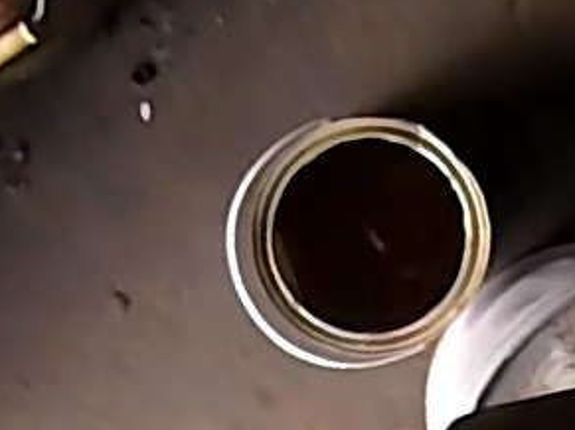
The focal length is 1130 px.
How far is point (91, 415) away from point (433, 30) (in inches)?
16.63

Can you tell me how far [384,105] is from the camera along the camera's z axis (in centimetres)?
91.9

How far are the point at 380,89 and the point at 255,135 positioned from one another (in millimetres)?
108

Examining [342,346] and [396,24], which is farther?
[396,24]

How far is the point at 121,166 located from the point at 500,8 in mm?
330

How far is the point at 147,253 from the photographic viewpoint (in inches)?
36.49

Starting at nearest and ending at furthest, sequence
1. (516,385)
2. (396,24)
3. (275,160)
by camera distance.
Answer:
(516,385) < (275,160) < (396,24)

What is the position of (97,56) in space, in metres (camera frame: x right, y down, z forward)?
(-0.150, -0.126, 0.908)

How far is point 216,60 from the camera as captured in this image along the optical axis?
3.014 ft

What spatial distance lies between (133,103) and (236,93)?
0.082 meters

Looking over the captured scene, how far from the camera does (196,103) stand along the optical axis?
919mm

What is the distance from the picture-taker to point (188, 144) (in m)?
0.920

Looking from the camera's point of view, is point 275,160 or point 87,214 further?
point 87,214

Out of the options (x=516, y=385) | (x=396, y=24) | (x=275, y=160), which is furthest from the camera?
(x=396, y=24)

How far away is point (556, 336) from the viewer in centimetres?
56.7

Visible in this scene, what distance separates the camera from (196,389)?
3.065 feet

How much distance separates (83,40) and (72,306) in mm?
216

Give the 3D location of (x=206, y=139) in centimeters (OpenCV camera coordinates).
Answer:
(-6.5, -6.2, 92.1)

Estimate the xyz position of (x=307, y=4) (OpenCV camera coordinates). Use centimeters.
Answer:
(1.6, -17.0, 91.3)

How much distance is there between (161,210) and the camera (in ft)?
3.032

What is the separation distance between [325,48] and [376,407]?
296 millimetres

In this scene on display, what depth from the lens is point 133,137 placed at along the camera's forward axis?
3.012ft

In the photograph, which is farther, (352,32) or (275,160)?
(352,32)
